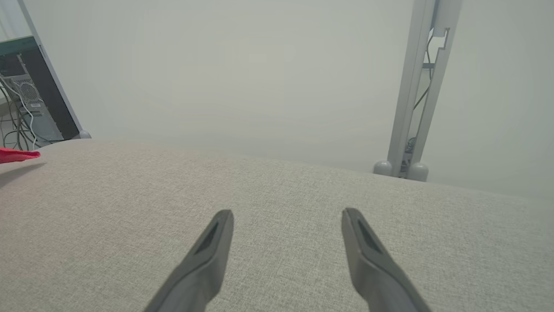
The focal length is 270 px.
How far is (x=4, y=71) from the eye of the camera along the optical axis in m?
1.328

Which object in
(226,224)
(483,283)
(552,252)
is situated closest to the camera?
(226,224)

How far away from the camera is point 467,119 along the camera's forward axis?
1.699 feet

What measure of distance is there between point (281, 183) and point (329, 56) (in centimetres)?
34.0

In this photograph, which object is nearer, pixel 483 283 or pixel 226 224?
pixel 226 224

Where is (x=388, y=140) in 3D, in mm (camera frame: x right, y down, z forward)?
(243, -32, 591)

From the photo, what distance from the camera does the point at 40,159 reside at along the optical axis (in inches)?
17.64

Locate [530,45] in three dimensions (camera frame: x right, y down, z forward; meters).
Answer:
(0.407, -0.179, 0.434)

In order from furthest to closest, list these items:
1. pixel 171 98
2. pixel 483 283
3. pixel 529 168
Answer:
pixel 171 98 → pixel 529 168 → pixel 483 283

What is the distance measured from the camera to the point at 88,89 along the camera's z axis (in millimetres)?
847

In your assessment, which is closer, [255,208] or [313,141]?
[255,208]

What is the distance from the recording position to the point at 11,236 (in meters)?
0.262

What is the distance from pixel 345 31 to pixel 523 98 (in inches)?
13.26

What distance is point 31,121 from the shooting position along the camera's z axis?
1.432 meters

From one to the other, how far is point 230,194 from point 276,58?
389 mm

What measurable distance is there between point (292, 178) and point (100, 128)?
32.92 inches

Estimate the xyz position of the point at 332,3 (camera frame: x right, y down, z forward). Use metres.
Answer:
(0.099, -0.272, 0.518)

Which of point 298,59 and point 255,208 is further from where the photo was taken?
point 298,59

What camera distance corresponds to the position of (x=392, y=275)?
0.231 ft

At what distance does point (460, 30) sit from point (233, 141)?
533 millimetres

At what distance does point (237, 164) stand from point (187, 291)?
32.7cm

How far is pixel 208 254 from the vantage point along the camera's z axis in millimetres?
78

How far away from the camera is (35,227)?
10.71 inches
